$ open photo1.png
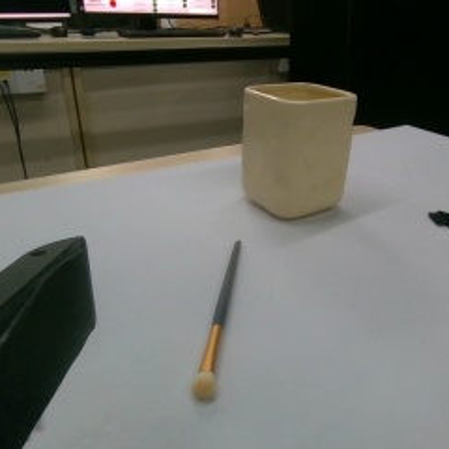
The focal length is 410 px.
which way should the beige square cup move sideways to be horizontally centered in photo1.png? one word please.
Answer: left
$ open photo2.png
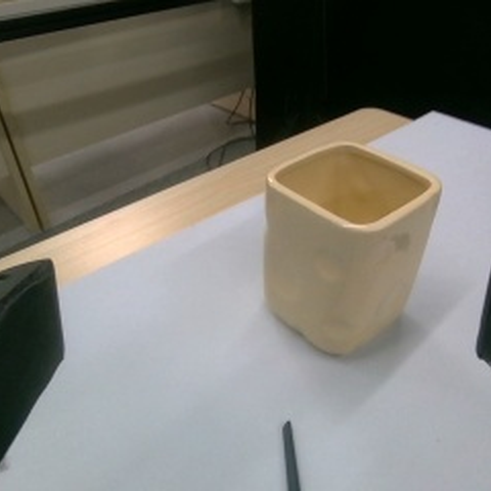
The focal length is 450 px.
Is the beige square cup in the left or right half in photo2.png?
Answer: right
